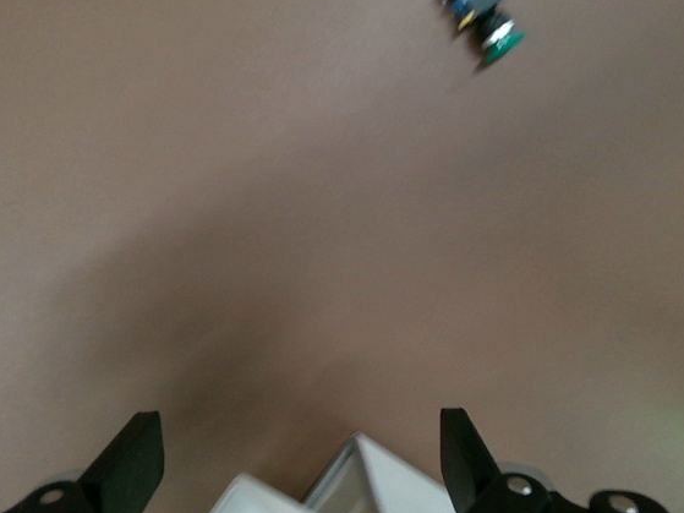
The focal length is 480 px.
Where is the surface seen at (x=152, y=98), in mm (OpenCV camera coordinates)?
(-167, -139, 408)

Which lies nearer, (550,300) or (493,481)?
(493,481)

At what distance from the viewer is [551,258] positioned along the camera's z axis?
1.560ft

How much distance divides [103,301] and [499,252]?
1.244 feet

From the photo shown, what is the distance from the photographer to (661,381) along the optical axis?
514 millimetres

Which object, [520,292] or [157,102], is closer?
[157,102]

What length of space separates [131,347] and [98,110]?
21.6 cm

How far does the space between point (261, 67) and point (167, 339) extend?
0.264 m

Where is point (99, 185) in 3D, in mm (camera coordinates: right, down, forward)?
(-216, -63, 414)

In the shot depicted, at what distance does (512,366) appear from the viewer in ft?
1.605

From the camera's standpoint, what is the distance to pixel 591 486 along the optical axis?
525 millimetres

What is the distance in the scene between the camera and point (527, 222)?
0.466m

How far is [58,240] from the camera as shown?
1.370 feet

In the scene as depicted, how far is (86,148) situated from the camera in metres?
0.408

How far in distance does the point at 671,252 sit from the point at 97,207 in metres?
0.565

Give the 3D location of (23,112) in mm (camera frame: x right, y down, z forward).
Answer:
(-275, -125, 398)

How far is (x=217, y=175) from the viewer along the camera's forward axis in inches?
16.74

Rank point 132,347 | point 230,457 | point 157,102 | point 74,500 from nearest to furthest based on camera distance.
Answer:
1. point 74,500
2. point 157,102
3. point 132,347
4. point 230,457

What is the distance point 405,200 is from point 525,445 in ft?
0.957

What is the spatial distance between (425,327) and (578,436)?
214 millimetres

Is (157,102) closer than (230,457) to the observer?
Yes

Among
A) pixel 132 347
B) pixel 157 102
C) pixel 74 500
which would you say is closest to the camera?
pixel 74 500

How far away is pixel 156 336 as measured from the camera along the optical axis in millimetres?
441
